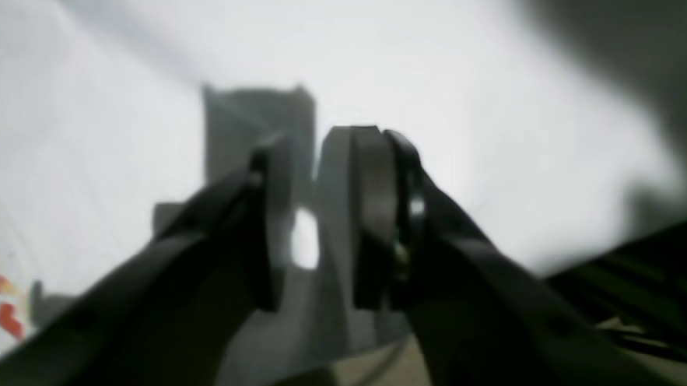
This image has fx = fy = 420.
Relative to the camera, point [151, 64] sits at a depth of 14.8 cm.
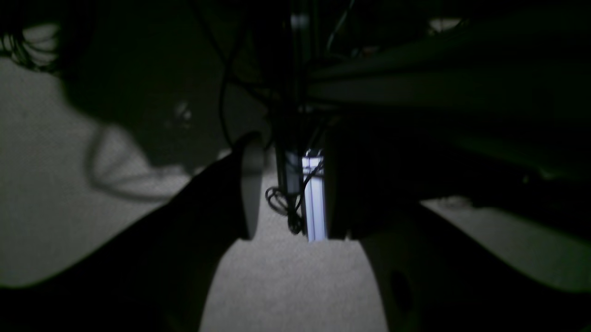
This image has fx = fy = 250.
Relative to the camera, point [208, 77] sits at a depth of 58.5 cm.
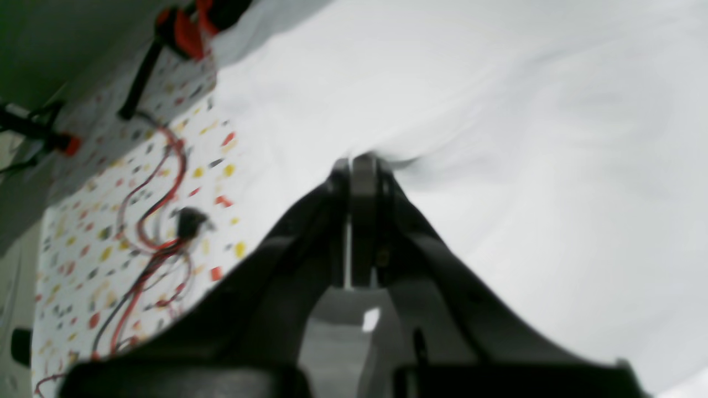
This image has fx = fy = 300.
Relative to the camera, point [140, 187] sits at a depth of 28.1 cm.
